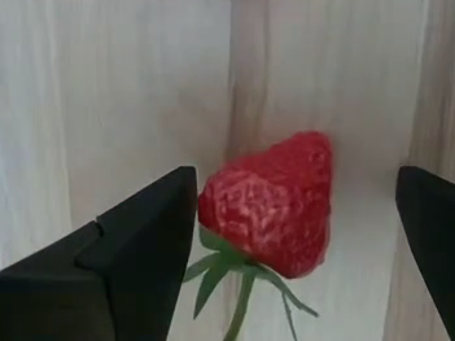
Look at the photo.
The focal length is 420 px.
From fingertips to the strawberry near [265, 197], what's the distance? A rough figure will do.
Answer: ~3 centimeters.
